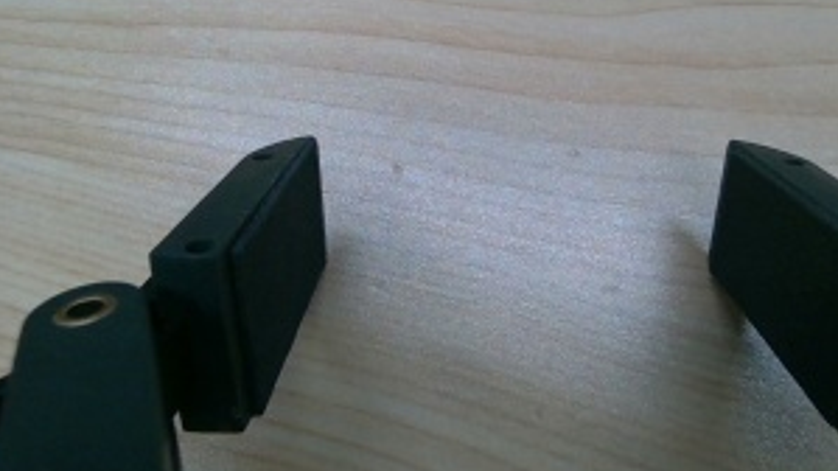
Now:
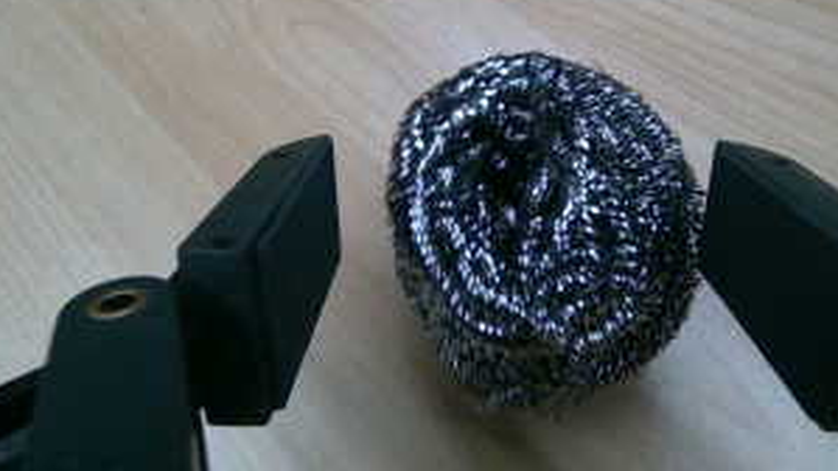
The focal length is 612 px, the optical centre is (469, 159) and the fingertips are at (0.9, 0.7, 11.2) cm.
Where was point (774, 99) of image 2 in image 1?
[40, 51]
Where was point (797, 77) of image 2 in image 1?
[68, 15]
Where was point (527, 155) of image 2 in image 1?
out of view
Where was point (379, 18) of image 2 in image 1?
out of view
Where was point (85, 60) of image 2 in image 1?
out of view
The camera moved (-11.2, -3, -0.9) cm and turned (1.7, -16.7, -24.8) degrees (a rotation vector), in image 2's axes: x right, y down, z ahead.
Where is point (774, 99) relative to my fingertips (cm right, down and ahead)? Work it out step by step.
Same point in image 1: (40, 51)
Lens distortion: small
Corrected for the turn = (40, 51) rotated by (-1.7, 16.7, 24.8) degrees = (330, -31)
Shift in x = 330 - 774 = -444 px
Pixels from centre = 330 - 469 = -139 px
Depth = (focal length * move right - pixels from centre * move ahead) / shift = (612 * (-11.2) - (-139) * (-0.9)) / (-444) = (-6854.4 - 125.1) / (-444) = -6979.5 / (-444) = 15.7 cm
Right of the camera = (x - centre x) * depth / focal length = (774 - 469) * 15.7 / 612 = 7.8 cm
Down from the camera = (y - centre y) * depth / focal length = (99 - 159) * 15.7 / 612 = -1.5 cm
From the fingertips = (right, down, depth) - fingertips = (7.8, -1.5, 15.7) - (0.9, 0.7, 11.2) = (6.9, -2.2, 4.5) cm
Between the fingers? no
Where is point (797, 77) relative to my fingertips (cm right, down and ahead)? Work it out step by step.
Same point in image 1: (68, 15)
Lens distortion: small
Corrected for the turn = (68, 15) rotated by (-1.7, 16.7, 24.8) degrees = (363, -52)
Shift in x = 363 - 797 = -434 px
Pixels from centre = 363 - 469 = -106 px
Depth = (focal length * move right - pixels from centre * move ahead) / shift = (612 * (-11.2) - (-106) * (-0.9)) / (-434) = (-6854.4 - 95.4) / (-434) = -6949.8 / (-434) = 16.0 cm
Right of the camera = (x - centre x) * depth / focal length = (797 - 469) * 16.0 / 612 = 8.6 cm
Down from the camera = (y - centre y) * depth / focal length = (77 - 159) * 16.0 / 612 = -2.1 cm
From the fingertips = (right, down, depth) - fingertips = (8.6, -2.1, 16.0) - (0.9, 0.7, 11.2) = (7.7, -2.8, 4.8) cm
Between the fingers? no
